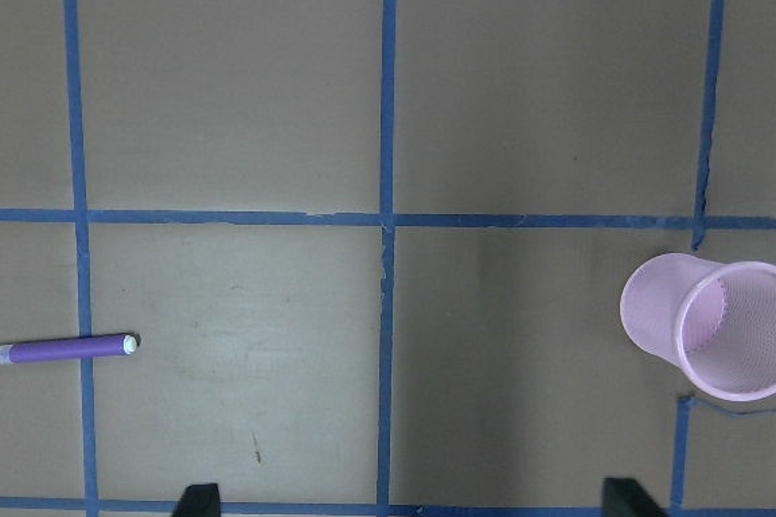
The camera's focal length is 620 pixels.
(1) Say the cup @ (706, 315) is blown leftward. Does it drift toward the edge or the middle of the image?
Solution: The middle
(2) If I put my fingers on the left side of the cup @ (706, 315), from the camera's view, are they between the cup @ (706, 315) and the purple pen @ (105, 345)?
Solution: Yes
